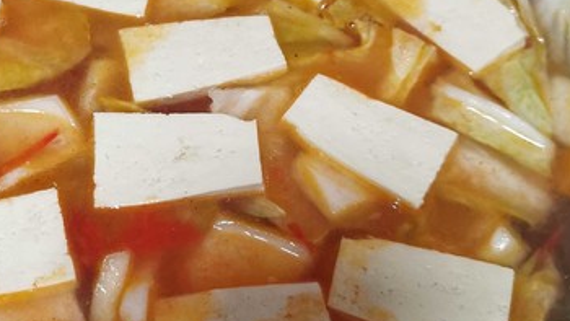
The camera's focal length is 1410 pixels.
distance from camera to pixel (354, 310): 401 millimetres
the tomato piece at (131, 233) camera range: 416 millimetres
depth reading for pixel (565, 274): 424 millimetres
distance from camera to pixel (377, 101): 439 millimetres
